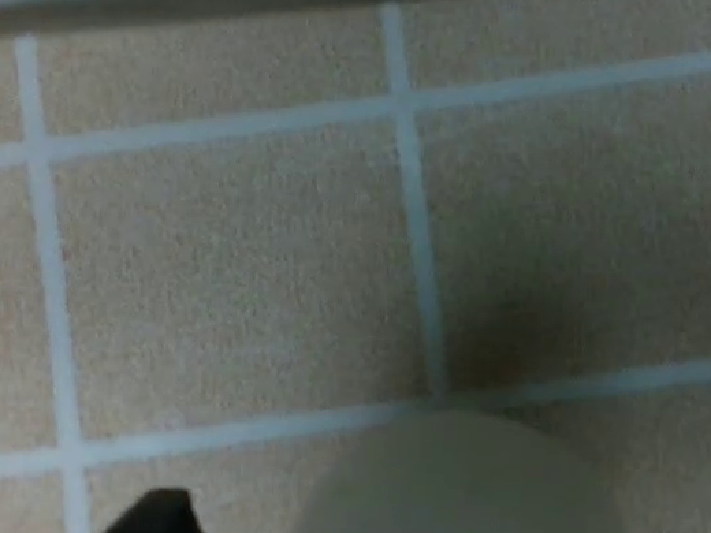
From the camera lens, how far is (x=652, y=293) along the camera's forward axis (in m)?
0.157

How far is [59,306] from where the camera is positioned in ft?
0.534

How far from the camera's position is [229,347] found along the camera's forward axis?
161 mm

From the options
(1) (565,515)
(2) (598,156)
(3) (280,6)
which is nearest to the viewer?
(3) (280,6)

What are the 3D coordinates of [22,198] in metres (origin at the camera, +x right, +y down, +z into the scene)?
(-0.043, -0.009, 0.164)

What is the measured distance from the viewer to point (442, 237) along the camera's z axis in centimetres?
16.0

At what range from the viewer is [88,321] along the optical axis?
16.2 centimetres

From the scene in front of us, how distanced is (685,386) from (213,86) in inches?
2.86

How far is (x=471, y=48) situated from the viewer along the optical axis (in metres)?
0.161

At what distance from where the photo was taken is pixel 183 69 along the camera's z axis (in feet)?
0.538

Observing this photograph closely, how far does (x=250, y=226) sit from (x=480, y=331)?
33mm

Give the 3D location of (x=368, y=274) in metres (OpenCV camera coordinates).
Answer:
(0.002, 0.001, 0.160)

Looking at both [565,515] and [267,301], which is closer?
[565,515]

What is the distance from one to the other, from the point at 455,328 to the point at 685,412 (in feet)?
0.103

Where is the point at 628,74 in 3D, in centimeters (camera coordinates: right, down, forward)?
(3.6, -2.5, 15.9)

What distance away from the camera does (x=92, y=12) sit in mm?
74

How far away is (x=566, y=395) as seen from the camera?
0.515 feet

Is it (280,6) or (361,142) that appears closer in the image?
(280,6)

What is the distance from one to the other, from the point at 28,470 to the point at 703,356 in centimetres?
8.8

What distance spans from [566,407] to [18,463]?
7.0 cm

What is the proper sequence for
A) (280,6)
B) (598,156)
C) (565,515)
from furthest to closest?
(598,156) → (565,515) → (280,6)

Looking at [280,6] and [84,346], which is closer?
[280,6]
